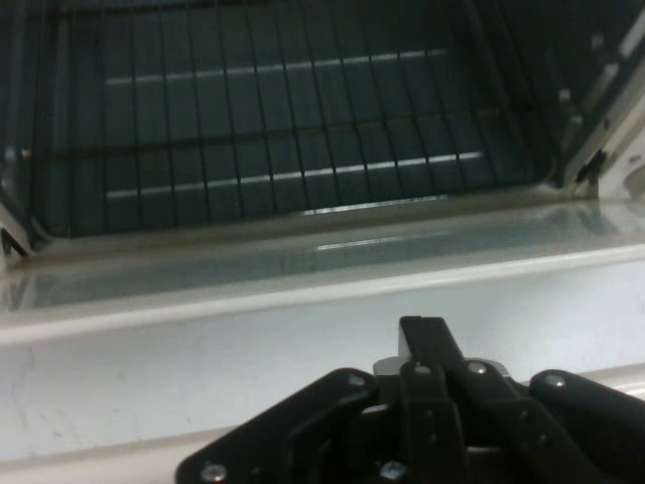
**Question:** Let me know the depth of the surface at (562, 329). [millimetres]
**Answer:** 435

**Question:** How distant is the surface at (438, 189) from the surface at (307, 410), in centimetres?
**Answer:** 36.5

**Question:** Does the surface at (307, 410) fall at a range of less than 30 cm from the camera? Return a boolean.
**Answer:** True

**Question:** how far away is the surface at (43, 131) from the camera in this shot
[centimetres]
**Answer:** 46.0

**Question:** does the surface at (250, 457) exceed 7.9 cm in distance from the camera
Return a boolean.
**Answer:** True

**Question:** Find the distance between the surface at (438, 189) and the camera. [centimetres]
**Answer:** 46.7

